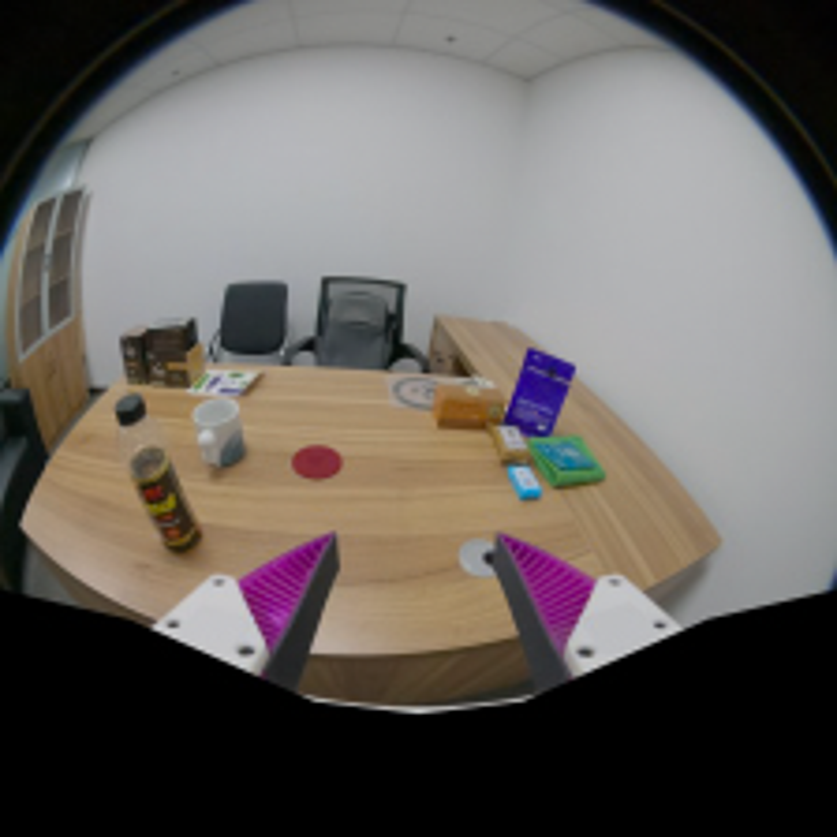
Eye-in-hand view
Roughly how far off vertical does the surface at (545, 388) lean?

about 10 degrees

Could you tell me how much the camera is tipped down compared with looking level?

about 32 degrees

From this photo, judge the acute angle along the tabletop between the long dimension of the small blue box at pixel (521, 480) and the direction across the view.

about 87 degrees

